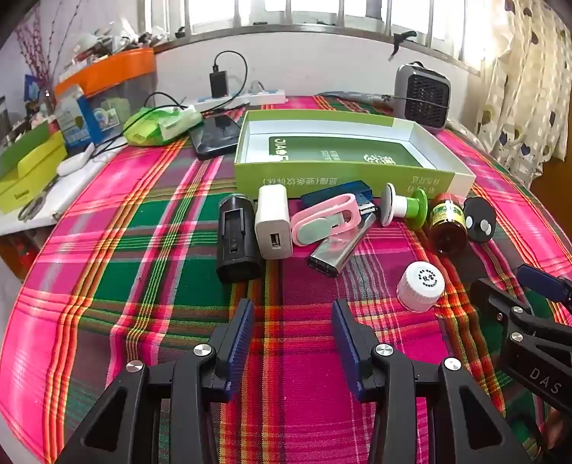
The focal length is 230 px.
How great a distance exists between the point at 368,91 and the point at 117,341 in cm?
74.0

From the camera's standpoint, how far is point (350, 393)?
89mm

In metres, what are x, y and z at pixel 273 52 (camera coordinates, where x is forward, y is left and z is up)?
(0.495, 0.038, 0.485)

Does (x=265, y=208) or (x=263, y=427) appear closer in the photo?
(x=263, y=427)

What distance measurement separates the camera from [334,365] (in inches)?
3.99

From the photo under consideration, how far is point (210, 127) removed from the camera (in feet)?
1.10

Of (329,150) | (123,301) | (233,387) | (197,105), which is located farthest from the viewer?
(197,105)

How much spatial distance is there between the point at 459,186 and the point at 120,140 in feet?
2.03

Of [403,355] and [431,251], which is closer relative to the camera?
[403,355]

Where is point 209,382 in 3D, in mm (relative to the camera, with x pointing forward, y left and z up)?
(62, 26, -49)

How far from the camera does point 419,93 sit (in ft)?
1.06

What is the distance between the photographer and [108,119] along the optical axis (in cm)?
41.7

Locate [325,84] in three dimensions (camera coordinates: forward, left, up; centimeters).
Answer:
(55.4, -10.8, 41.5)

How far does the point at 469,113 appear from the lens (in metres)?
0.54

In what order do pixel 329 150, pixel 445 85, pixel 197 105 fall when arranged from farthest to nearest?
pixel 197 105 > pixel 445 85 > pixel 329 150

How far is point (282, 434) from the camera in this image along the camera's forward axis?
0.08m

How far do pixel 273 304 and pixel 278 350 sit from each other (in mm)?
28

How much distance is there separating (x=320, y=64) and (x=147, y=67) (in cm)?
46.6

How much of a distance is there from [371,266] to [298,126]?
220mm

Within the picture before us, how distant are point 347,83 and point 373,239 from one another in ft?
1.92

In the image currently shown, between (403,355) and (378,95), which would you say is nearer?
(403,355)

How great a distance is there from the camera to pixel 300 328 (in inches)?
4.62

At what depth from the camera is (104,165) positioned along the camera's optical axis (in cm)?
30.7
